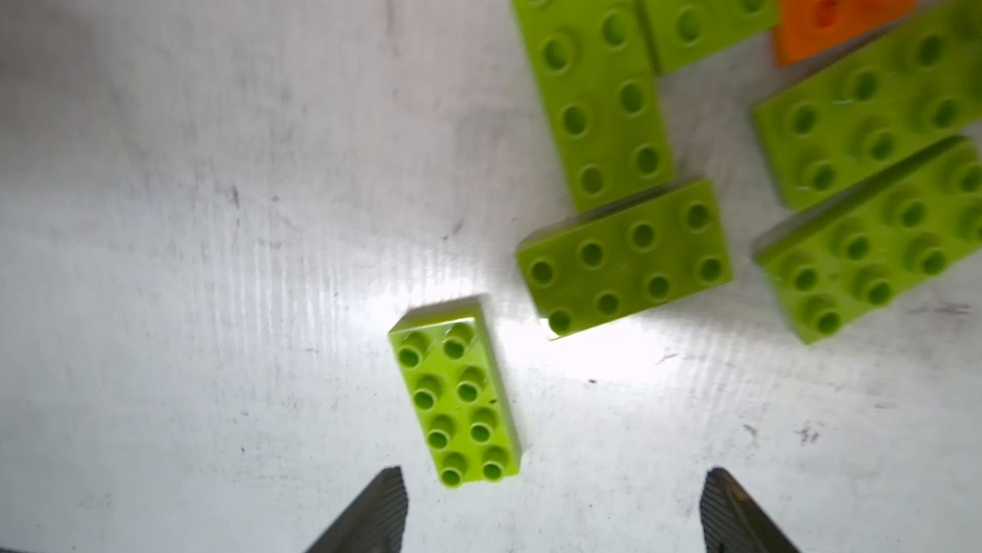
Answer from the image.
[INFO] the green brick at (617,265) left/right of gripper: right
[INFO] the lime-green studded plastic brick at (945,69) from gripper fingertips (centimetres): 15
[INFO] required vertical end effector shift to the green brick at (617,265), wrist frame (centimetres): up by 4
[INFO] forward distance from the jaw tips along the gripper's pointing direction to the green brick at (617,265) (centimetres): 5
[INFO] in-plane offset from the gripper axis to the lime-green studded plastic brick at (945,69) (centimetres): right by 11, then up by 9
